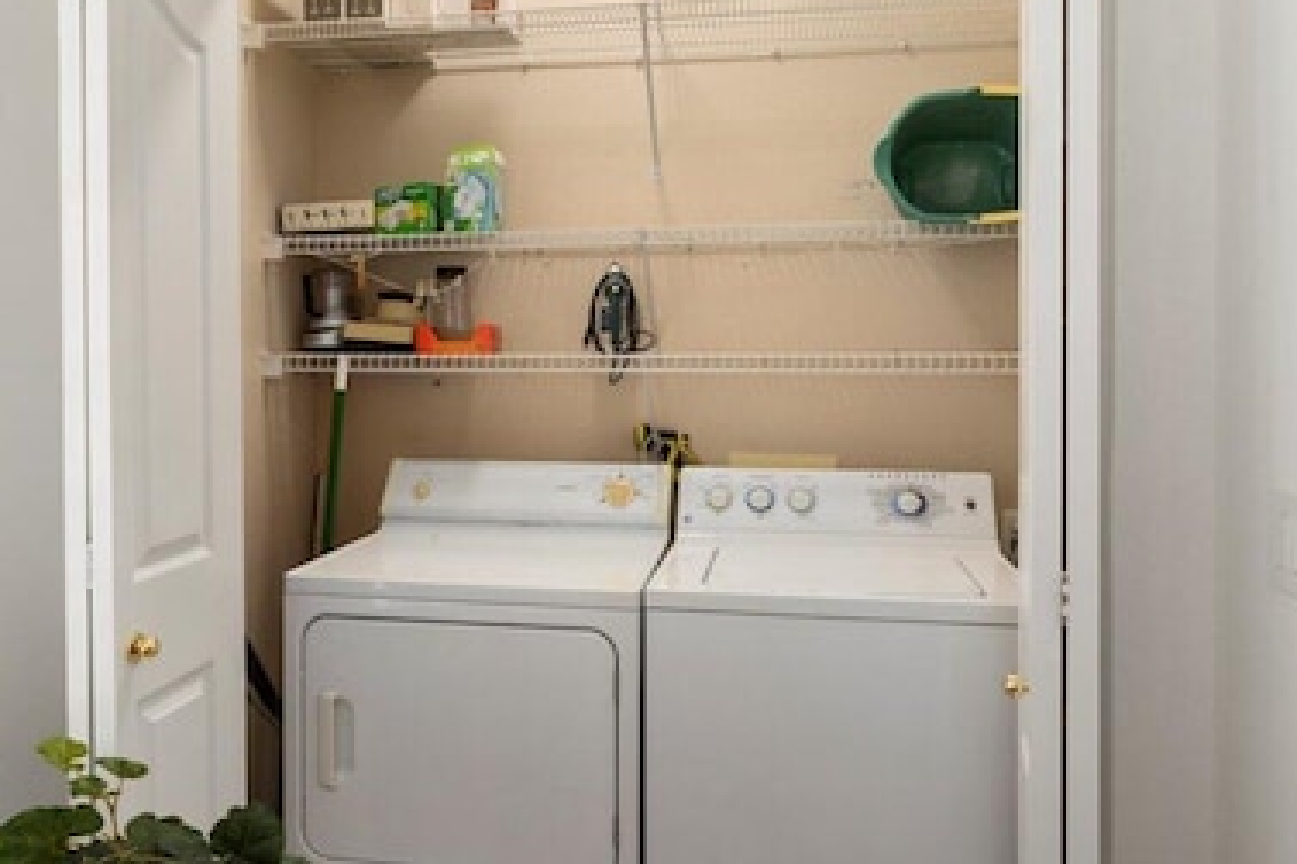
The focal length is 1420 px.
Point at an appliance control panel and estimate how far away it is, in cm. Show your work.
Pixel: (837, 504)
Edges: (682, 500), (992, 504)
Size in the image = √((992 - 682)² + (504 - 500)²) = 310 px
Real size ≈ 65.4 cm
Depth = focal length × real size / size in the image = 1420 × 65.4 / 310 = 299.6 cm
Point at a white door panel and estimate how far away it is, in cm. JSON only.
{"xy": [153, 342], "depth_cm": 223.0}
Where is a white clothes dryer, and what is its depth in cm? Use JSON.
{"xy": [483, 700], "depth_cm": 255.8}
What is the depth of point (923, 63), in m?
3.161
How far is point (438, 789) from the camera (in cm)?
256.9
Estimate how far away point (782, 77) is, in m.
3.239
